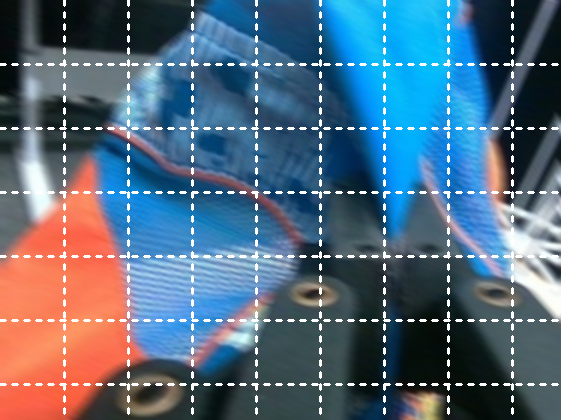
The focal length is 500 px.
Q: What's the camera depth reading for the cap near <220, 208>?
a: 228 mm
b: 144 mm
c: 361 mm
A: b
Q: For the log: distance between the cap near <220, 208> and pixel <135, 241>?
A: 25 mm
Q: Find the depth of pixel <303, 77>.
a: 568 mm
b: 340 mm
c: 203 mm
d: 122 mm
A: d
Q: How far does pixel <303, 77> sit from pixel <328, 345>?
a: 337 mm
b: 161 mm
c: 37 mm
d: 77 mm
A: d
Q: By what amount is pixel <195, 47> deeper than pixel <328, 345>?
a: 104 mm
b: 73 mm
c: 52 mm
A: b
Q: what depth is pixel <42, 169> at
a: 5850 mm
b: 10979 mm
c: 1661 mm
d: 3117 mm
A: c
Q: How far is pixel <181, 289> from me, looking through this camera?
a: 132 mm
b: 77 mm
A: a
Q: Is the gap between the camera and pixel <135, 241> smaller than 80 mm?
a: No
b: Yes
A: a
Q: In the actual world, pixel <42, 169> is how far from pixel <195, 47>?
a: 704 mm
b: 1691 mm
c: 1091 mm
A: b
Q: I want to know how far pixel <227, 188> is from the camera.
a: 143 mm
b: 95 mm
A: a
